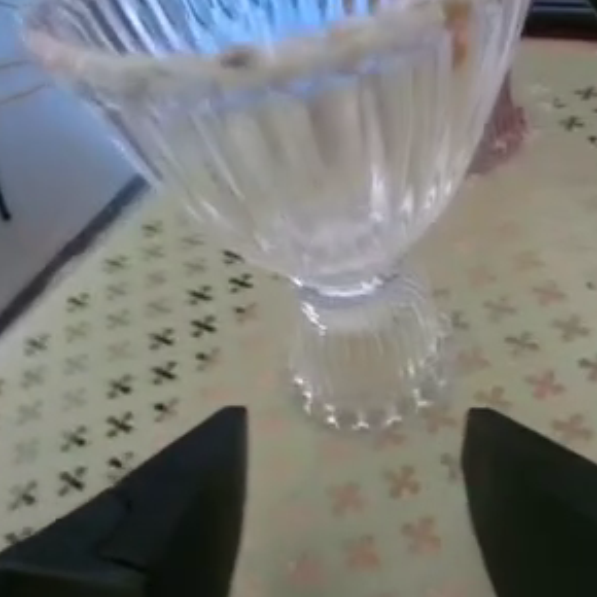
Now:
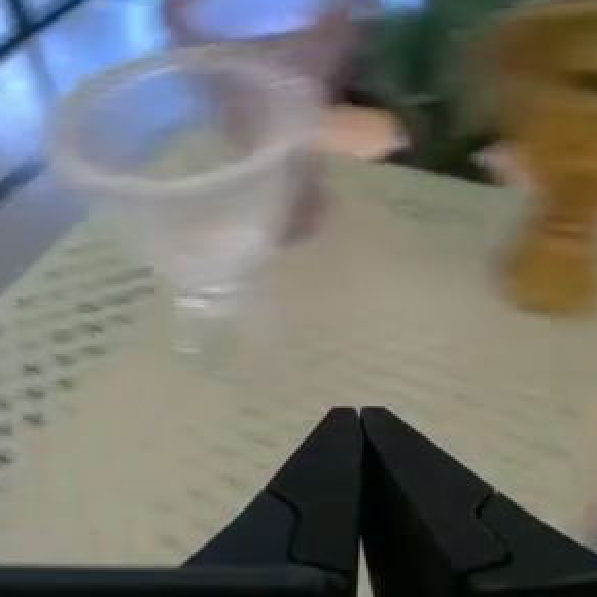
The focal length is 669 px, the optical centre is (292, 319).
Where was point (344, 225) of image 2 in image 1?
[557, 143]
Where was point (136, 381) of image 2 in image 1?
[270, 370]
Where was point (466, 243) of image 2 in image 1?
out of view
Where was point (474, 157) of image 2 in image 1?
out of view
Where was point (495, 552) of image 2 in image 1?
on the gripper
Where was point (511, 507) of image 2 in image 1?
on the gripper
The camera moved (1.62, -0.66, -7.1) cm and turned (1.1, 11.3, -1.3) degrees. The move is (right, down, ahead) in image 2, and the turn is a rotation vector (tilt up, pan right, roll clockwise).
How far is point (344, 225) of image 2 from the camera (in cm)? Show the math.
Same point in image 1: (557, 143)
Lens distortion: small
Without the rotation = (557, 143) rotated by (-1.1, -11.3, 1.3) degrees = (416, 170)
Shift in x = 416 - 344 = 72 px
Pixels from centre = 416 - 292 = 124 px
Depth = (focal length * move right - pixels from centre * move ahead) / shift = (669 * 1.62 - 124 * (-7.1)) / 72 = (1083.78 - (-880.4)) / 72 = 1964.18 / 72 = 27.3 cm
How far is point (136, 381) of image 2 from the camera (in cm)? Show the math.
Same point in image 1: (270, 370)
Lens distortion: small
Without the rotation = (270, 370) rotated by (-1.1, -11.3, 1.3) degrees = (134, 382)
Shift in x = 134 - 136 = -2 px, too small to triangulate
Depth ≈ 22.2 cm
